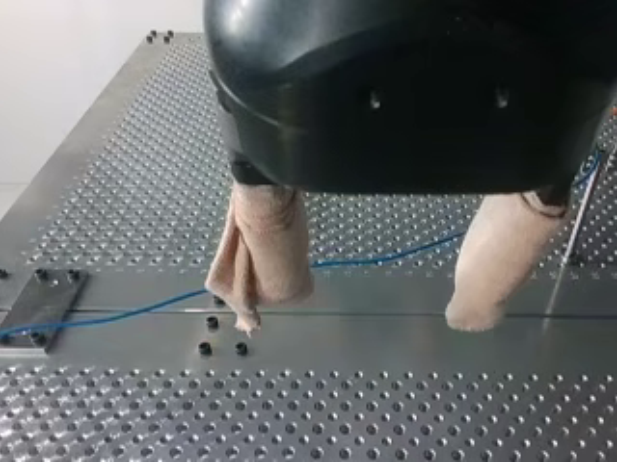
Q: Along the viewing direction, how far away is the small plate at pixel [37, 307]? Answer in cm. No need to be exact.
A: 54 cm
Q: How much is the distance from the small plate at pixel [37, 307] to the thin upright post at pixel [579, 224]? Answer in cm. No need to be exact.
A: 50 cm
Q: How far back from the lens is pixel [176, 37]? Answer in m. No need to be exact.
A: 1.10 m
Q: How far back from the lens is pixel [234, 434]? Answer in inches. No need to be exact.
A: 17 in
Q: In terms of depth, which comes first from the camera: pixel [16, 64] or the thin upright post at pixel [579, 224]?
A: the thin upright post at pixel [579, 224]
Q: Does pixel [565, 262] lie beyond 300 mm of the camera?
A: yes
